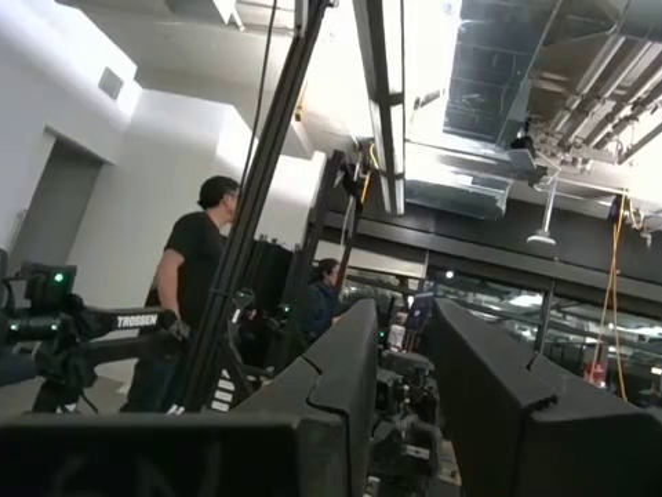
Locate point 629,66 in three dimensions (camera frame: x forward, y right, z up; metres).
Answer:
(2.151, 1.532, 0.933)

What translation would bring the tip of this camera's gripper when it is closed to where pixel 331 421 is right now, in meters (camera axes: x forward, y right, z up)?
(-0.054, -0.020, -0.002)

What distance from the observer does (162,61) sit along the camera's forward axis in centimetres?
339.1

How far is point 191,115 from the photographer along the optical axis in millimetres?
3653

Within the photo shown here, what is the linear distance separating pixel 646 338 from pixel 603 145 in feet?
6.31

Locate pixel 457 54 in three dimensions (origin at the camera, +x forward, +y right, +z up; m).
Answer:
(2.293, 0.664, 1.018)

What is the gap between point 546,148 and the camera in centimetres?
299.5

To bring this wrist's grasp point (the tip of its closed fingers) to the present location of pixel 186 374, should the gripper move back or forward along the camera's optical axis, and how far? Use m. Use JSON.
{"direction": "forward", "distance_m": 0.701}

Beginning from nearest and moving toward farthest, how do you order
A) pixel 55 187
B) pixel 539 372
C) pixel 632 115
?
pixel 539 372 → pixel 632 115 → pixel 55 187

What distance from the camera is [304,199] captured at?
3890mm

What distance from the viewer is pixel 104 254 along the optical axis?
357.0 cm

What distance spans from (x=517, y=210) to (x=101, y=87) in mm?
3590

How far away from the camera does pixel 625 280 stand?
378.4cm

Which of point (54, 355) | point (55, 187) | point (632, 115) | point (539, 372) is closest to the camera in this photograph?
point (539, 372)

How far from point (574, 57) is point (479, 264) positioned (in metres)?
2.21

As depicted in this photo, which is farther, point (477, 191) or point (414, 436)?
point (477, 191)

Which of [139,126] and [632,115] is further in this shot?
[139,126]

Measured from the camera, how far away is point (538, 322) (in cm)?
387.7

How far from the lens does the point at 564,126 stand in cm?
279.3

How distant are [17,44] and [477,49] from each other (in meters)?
2.75

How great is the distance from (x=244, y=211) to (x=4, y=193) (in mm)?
2915

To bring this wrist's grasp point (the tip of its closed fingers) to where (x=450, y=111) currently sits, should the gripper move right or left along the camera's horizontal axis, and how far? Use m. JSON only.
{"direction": "right", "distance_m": 0.749}

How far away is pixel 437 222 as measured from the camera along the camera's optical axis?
4218 millimetres

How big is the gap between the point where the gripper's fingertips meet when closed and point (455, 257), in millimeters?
4200

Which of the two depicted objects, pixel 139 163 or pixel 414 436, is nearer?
pixel 414 436

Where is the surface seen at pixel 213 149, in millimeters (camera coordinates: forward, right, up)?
(3569, -905, 766)

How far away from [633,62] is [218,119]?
2.83m
